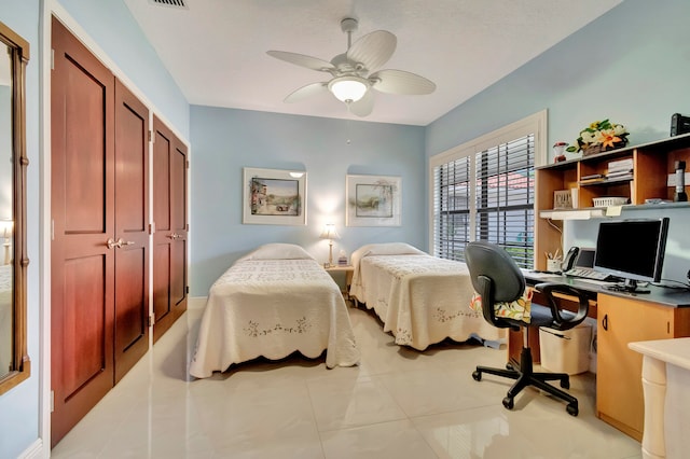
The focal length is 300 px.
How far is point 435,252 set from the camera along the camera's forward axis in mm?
4883

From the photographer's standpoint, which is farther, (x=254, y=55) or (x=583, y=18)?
(x=254, y=55)

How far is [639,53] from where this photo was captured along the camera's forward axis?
2.14 meters

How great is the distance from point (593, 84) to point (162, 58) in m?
3.91

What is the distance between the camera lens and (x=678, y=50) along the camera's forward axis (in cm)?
193

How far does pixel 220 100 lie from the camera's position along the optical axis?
4094 mm

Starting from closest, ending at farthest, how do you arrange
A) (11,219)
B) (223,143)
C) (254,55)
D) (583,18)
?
(11,219) < (583,18) < (254,55) < (223,143)

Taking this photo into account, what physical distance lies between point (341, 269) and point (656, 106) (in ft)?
11.2

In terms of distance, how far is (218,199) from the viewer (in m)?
4.34

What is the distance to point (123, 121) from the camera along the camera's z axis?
2.23 m

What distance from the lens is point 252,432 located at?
166cm

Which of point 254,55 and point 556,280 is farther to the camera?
point 254,55

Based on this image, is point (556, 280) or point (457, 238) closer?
point (556, 280)

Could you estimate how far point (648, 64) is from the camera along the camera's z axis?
2094 millimetres

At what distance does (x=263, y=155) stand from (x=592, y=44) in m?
3.80

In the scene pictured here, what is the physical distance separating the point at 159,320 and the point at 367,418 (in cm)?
228

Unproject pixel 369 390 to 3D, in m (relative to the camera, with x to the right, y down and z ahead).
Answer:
(0.17, 1.11, 2.10)

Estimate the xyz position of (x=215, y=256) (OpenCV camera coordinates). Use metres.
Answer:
(-1.84, 0.39, 4.33)

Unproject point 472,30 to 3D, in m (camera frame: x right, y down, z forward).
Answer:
(1.08, -1.69, 2.58)

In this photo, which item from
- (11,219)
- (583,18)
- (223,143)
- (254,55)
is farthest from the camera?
(223,143)

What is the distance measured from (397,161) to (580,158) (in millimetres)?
2944

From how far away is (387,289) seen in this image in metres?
3.22

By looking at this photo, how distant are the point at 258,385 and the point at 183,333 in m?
1.45
